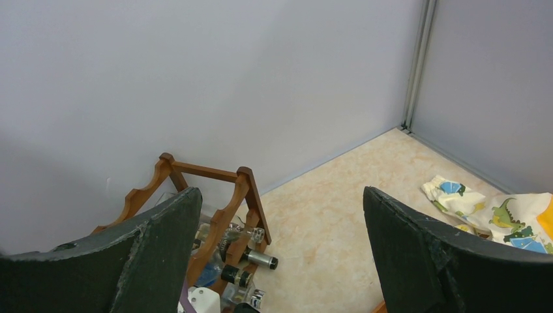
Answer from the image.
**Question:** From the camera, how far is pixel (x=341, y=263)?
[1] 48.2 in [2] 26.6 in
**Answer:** [2]

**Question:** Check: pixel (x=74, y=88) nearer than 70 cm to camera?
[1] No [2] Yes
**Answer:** [2]

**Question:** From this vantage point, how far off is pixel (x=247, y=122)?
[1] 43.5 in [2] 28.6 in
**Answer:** [2]

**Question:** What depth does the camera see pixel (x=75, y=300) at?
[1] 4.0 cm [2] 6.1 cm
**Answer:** [2]

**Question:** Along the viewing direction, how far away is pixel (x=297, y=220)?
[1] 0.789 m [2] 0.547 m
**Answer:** [1]

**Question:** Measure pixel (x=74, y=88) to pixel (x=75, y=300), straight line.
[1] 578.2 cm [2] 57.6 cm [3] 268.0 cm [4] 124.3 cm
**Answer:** [2]

